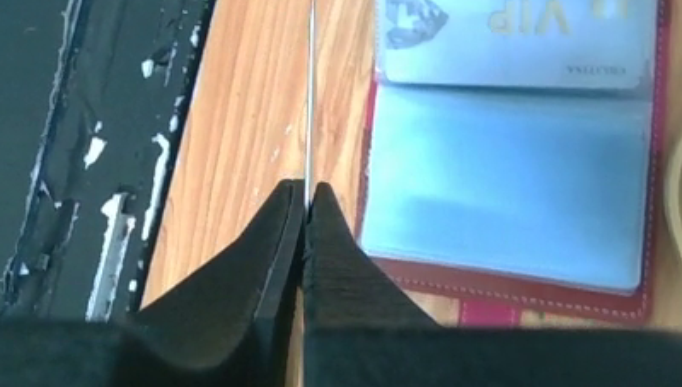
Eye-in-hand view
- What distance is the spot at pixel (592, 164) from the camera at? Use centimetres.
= 24.6
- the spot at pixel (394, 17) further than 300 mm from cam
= no
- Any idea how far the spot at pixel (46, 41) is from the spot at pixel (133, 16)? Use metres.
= 0.046
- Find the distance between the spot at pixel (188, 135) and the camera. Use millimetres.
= 308
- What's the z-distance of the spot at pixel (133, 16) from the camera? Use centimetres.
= 31.8
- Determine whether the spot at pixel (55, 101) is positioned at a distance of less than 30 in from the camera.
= yes
